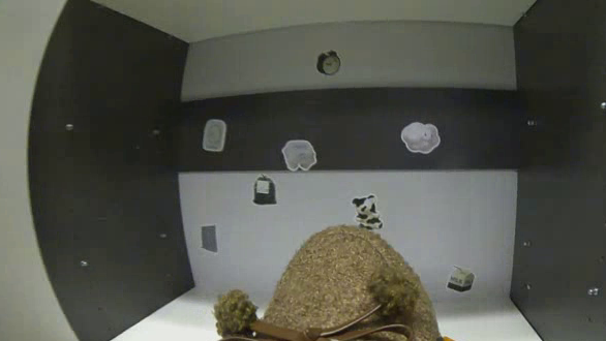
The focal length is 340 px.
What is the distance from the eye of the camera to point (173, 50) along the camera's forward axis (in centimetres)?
45.2

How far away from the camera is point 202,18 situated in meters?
0.395

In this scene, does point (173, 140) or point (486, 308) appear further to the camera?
point (173, 140)

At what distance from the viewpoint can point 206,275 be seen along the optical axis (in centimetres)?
50.4

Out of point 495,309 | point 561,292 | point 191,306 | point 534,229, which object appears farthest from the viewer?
point 191,306

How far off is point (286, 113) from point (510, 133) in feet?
0.977

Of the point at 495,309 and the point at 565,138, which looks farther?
the point at 495,309

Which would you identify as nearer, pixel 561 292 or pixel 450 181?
pixel 561 292

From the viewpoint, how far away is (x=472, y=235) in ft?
1.248

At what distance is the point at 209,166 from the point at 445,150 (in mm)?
335

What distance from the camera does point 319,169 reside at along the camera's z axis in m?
0.434

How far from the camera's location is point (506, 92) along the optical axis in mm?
354

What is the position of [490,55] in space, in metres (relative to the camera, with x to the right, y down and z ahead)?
(0.232, -0.179, 0.357)

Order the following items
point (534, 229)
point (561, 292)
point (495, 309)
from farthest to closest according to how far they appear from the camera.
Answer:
point (495, 309), point (534, 229), point (561, 292)

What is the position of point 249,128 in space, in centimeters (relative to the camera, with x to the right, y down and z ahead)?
(-7.8, -6.5, 46.0)

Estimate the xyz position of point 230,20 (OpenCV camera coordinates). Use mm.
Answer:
(-120, -230, 410)

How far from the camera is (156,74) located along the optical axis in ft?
1.406

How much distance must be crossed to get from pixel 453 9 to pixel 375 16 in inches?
4.04

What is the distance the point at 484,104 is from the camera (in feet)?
1.195

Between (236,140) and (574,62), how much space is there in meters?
0.422

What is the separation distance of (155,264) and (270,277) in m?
0.178

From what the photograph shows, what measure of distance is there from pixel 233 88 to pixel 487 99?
35.4cm

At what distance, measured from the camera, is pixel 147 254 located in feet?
1.365
